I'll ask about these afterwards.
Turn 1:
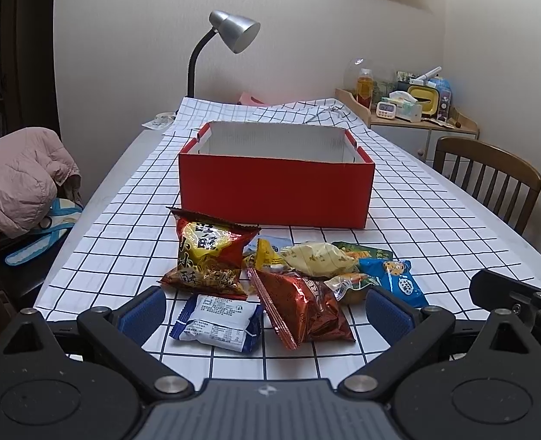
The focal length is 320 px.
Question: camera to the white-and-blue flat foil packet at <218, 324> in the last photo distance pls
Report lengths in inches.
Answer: Around 11.6 inches.

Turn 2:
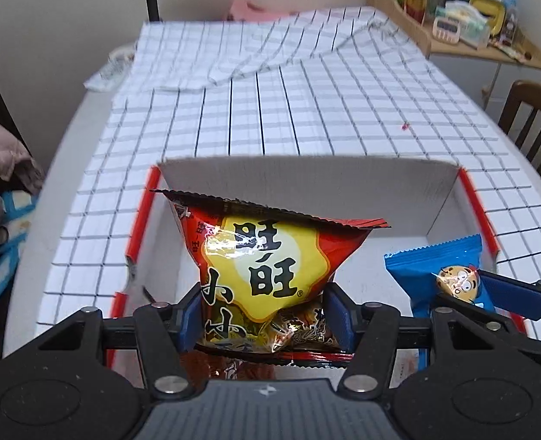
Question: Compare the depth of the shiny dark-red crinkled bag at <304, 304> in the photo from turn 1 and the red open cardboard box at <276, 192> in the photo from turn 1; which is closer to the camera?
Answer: The shiny dark-red crinkled bag.

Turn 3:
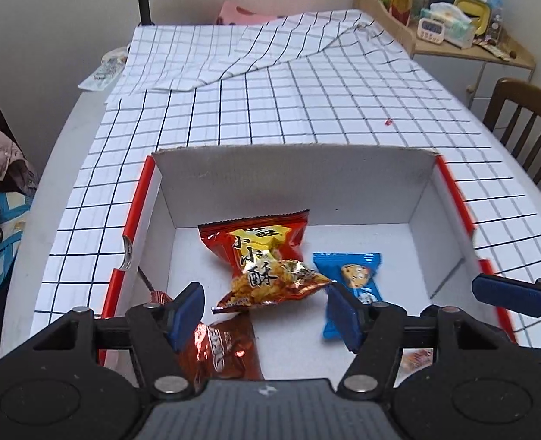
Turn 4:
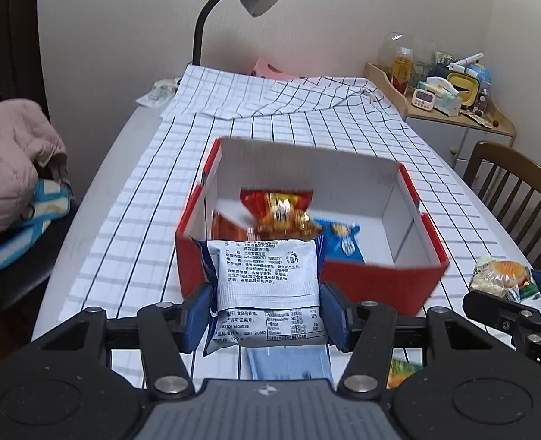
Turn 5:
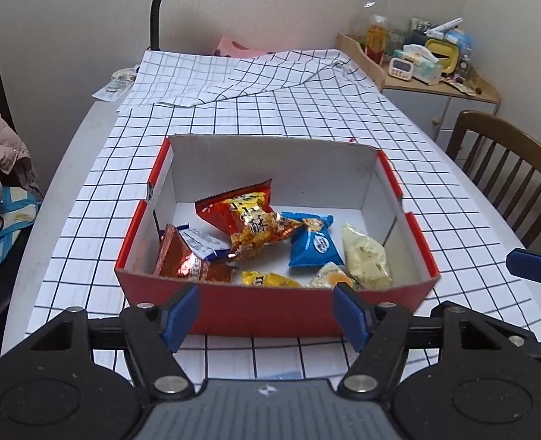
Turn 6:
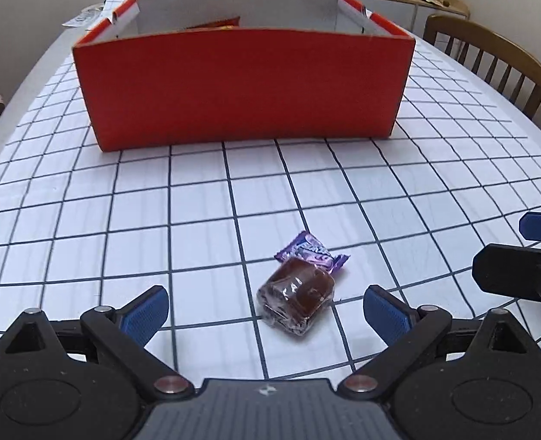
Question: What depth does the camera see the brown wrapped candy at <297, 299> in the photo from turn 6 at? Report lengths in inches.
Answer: Around 6.5 inches.

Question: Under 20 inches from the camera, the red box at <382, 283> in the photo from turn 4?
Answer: Yep.

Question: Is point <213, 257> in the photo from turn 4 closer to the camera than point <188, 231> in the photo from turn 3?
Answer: Yep.

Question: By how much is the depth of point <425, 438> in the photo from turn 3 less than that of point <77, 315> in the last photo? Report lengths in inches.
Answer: 5.1 inches.

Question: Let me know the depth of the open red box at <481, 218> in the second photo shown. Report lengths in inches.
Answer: Around 8.9 inches.

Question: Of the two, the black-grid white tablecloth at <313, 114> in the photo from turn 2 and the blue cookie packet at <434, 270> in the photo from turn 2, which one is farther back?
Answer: The black-grid white tablecloth.

